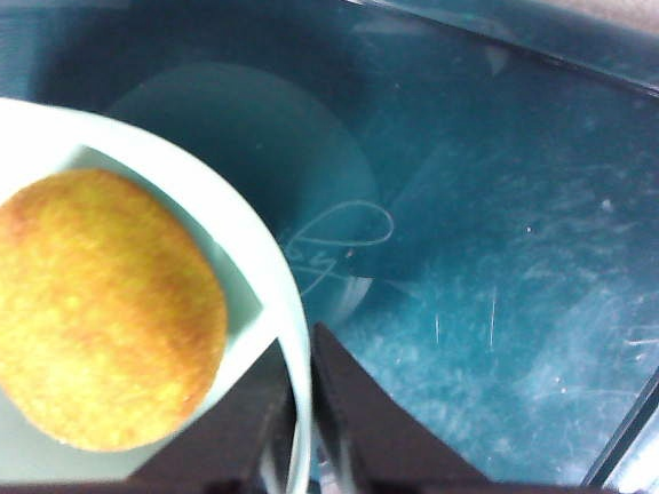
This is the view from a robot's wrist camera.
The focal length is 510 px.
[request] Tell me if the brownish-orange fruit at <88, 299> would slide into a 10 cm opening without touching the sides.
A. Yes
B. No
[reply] A
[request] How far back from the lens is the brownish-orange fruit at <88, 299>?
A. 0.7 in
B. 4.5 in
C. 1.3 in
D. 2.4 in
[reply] B
